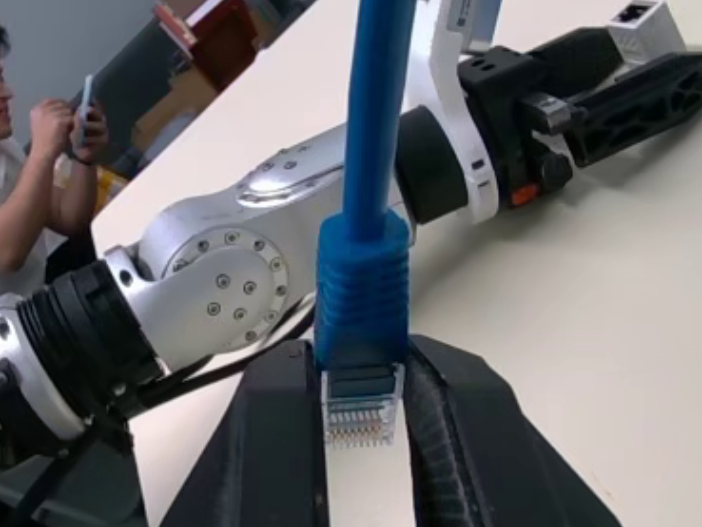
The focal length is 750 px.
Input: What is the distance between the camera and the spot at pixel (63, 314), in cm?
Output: 27.7 cm.
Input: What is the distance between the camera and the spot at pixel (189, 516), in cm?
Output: 6.4 cm.
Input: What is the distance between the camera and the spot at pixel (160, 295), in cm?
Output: 27.8 cm.
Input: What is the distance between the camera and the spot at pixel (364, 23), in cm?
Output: 7.4 cm.
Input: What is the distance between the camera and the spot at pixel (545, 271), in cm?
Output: 31.6 cm.
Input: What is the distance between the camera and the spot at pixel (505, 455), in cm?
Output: 7.0 cm.
